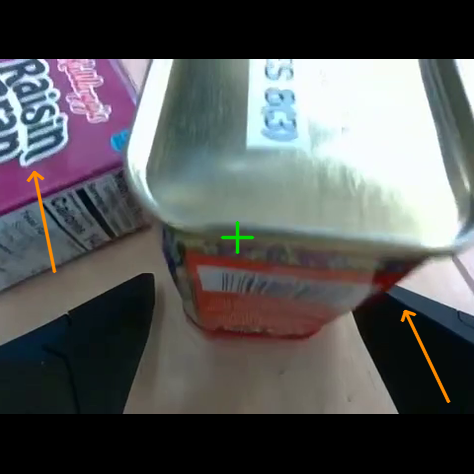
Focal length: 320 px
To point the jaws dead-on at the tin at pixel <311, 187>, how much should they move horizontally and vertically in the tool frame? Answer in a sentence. Centering the claw on the tin at pixel <311, 187> means moving it 1 mm right and 46 mm up.
